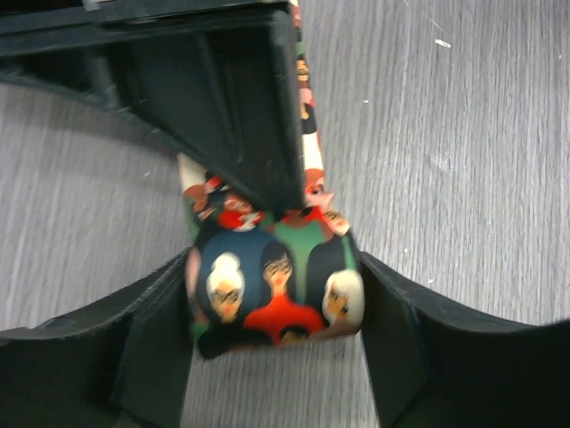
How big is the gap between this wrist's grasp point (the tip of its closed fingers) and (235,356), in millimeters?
48

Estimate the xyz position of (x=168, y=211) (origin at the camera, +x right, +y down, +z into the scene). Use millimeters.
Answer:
(-54, -2, 161)

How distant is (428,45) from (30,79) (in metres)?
0.179

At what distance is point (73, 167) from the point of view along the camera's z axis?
16.1cm

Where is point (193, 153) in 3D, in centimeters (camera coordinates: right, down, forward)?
(-3.4, -2.3, 12.8)

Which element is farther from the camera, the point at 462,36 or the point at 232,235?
the point at 462,36

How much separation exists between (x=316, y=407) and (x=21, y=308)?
0.137 m

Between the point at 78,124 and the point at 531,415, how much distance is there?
0.621ft

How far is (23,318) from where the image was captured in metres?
0.150

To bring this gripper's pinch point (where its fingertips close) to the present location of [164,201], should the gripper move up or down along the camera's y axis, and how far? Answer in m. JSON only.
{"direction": "up", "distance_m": 0.025}

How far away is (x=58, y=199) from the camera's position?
15.8 cm

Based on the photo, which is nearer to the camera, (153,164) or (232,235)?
(232,235)

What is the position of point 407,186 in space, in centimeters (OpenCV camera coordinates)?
(6.0, -1.4, 17.2)

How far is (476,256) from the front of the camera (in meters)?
0.169

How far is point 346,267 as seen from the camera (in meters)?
0.114

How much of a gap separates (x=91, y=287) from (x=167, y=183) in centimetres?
5.7

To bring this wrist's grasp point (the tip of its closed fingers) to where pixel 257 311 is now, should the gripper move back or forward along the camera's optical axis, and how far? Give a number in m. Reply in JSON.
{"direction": "back", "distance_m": 0.038}

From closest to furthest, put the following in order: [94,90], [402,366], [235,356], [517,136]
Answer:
[402,366] → [94,90] → [235,356] → [517,136]

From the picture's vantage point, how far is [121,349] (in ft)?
0.240

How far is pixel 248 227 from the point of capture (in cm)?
12.3

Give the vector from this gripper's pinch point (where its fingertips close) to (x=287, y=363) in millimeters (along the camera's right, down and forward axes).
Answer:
(4, 48, 7)

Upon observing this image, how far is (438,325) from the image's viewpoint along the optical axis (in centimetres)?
7.0

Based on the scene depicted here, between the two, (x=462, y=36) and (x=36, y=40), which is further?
(x=462, y=36)

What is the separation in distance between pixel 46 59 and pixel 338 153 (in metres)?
0.120

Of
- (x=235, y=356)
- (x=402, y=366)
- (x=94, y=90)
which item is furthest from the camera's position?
(x=235, y=356)

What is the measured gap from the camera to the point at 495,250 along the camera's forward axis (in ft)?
0.560

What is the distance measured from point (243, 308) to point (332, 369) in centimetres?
7.1
